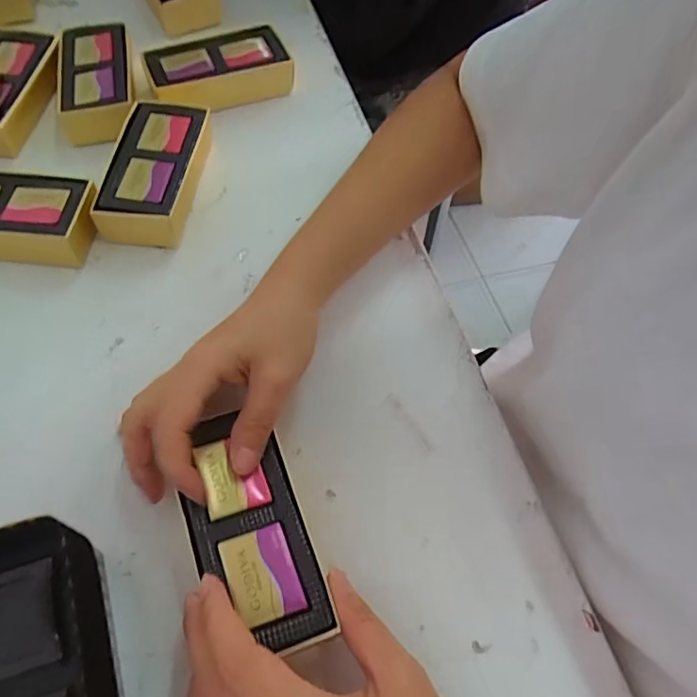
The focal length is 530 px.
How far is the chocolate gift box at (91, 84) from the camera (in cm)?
44.5
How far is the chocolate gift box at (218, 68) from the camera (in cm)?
44.7
